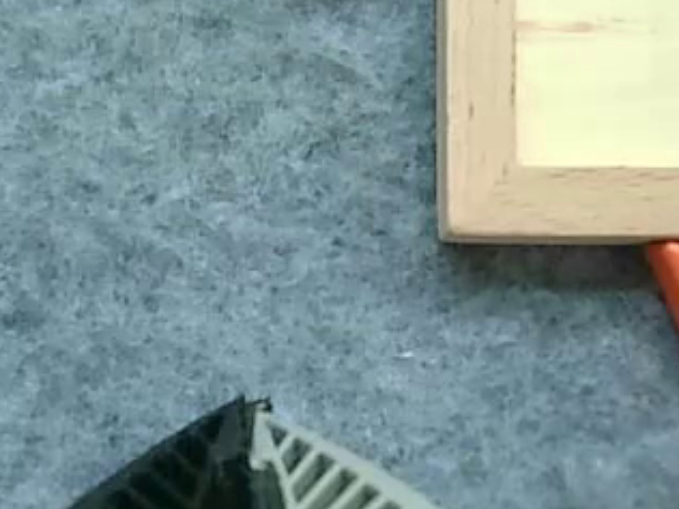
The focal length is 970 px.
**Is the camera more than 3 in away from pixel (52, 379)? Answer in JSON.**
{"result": true}

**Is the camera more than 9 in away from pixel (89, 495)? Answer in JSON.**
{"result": false}

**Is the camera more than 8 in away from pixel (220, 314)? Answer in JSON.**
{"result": false}

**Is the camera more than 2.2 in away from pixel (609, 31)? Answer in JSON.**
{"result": true}

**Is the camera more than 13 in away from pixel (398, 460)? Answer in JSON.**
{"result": false}

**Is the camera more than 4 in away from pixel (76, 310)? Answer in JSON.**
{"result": true}

